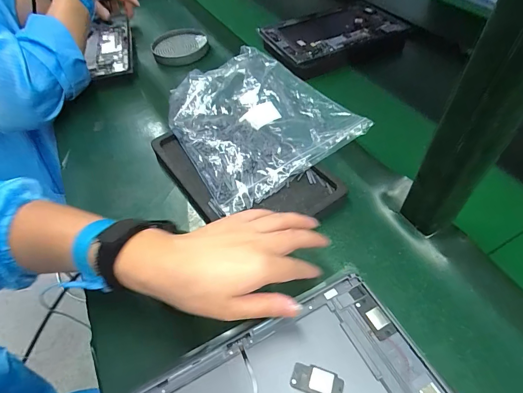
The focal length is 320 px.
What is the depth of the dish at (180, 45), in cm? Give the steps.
Edge pixels: (151, 51), (208, 43)
True span ≈ 11.8 cm
Span in pixels = √((208 - 151)² + (51 - 43)²) = 58 px
Depth = focal length · true span / span in pixels = 320 · 11.8 / 58 = 65.1 cm
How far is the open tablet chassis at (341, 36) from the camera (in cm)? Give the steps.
Edge pixels: (274, 51), (401, 21)
True span ≈ 26.7 cm
Span in pixels = √((401 - 274)² + (51 - 21)²) = 130 px
Depth = focal length · true span / span in pixels = 320 · 26.7 / 130 = 65.7 cm
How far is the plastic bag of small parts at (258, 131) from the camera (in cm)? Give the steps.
Edge pixels: (217, 214), (365, 117)
True span ≈ 26.4 cm
Span in pixels = √((365 - 217)² + (214 - 117)²) = 177 px
Depth = focal length · true span / span in pixels = 320 · 26.4 / 177 = 47.7 cm
